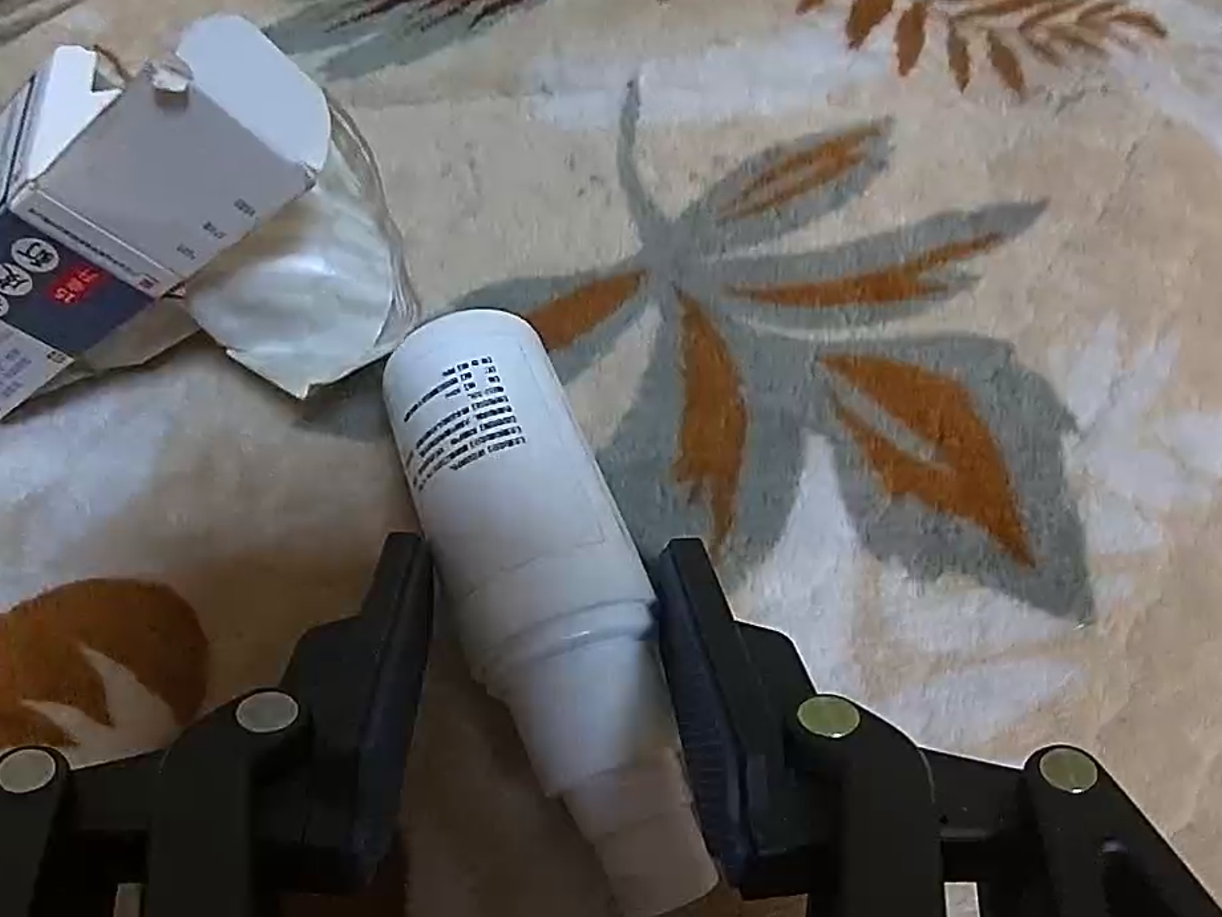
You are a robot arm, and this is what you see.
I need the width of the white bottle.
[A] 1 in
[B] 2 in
A

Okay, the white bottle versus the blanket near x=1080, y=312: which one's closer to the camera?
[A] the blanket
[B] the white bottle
B

